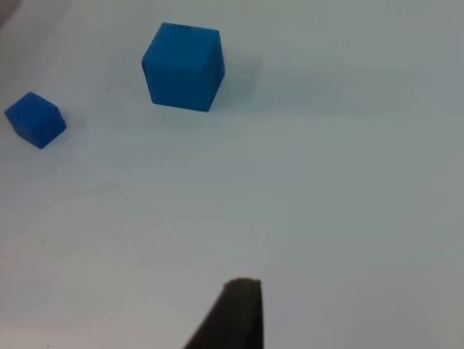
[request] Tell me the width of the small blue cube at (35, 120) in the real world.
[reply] Around 3.7 centimeters
